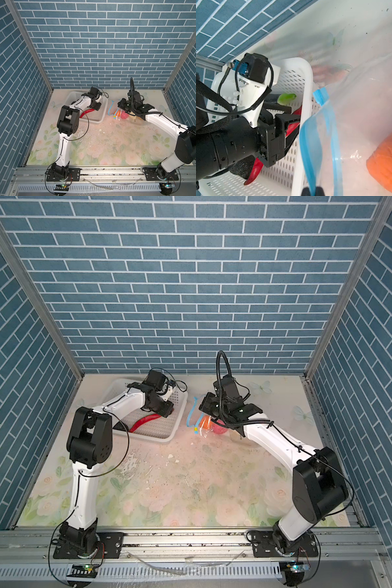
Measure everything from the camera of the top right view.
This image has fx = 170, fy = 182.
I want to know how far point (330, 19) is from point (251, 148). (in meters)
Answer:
0.288 m
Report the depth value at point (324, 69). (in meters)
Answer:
0.354 m
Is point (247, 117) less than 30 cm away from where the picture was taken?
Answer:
Yep
